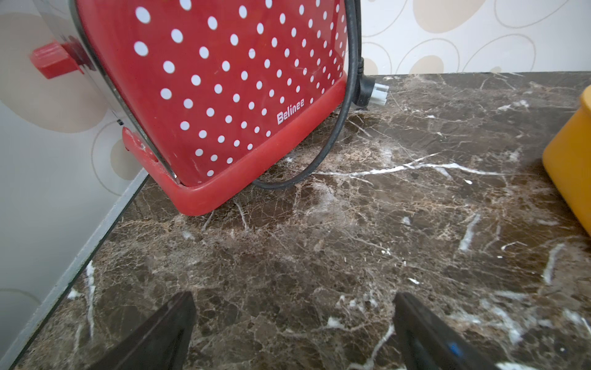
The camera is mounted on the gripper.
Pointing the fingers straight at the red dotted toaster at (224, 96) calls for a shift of five centimetres left and seven centimetres up.
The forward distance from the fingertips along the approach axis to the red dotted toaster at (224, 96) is eleven centimetres.
